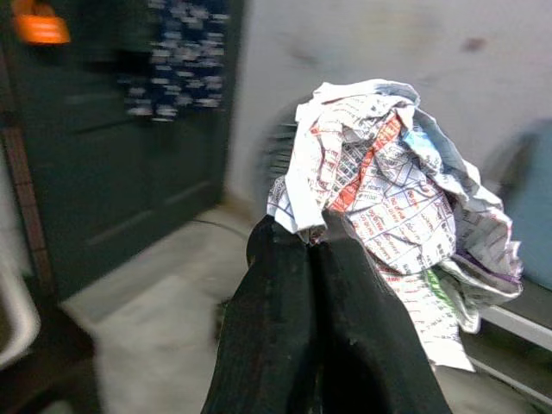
- the spot at x=536, y=142 vs the spot at x=326, y=180 farther: spot at x=536, y=142
- the spot at x=159, y=101 to the spot at x=411, y=109 dist (centimeters): 90
- the spot at x=136, y=371 camera distance (centimeters): 88
- depth reading for the spot at x=390, y=279 (centimeters): 13
- camera-to-spot at x=411, y=109 distance (centimeters): 13
- viewer distance to the spot at x=159, y=101 (centimeters): 92
- the spot at x=400, y=159 distance to camera (centimeters): 13
- the spot at x=390, y=279 to the spot at x=136, y=371 straight line (centimeters): 93
